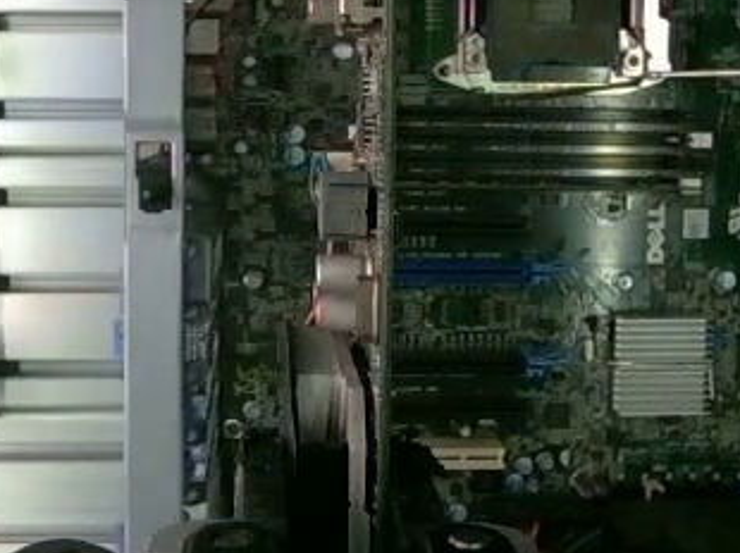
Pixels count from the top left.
camera to the surface at <440, 56> longer than camera to the surface at <349, 446>? (yes/no)
=> Yes.
Find the depth of the surface at <63, 82>. Reply in plain English.
=> In this image, the depth of the surface at <63, 82> is roughly 16.1 inches.
Based on this photo, what's the distance between the surface at <533, 508> and the surface at <63, 82>? Reply in plain English.
=> The real-world distance between the surface at <533, 508> and the surface at <63, 82> is approximately 11.1 inches.
What's the distance from my viewpoint to the surface at <278, 244>? Reply in plain English.
=> In camera coordinates, the surface at <278, 244> has a depth of 16.2 inches.
How long would a straight line from the surface at <278, 244> to the surface at <679, 346> be? Reply in plain English.
=> As the crow flies, the surface at <278, 244> to the surface at <679, 346> is 7.3 inches.
Now find how far the surface at <349, 446> is from the surface at <440, 56>. Reply in plain English.
=> Going straight from the surface at <440, 56> to the surface at <349, 446> covers 11.6 inches.
